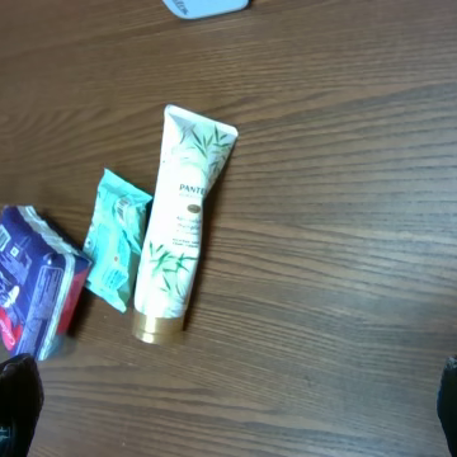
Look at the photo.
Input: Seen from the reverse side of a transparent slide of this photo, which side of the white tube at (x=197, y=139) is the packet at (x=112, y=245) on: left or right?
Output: right
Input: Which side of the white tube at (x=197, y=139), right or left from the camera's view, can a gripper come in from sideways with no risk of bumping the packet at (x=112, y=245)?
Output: right
